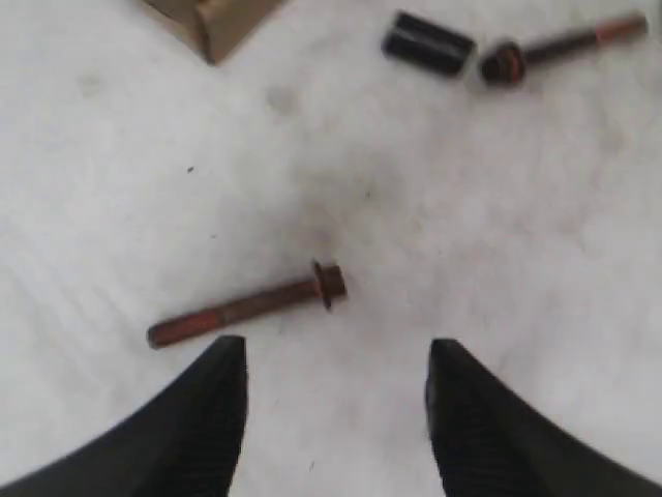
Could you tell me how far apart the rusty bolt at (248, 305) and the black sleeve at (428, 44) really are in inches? About 4.8 inches.
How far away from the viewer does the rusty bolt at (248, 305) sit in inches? About 7.5 inches.
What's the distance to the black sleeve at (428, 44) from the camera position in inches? About 7.8 inches.
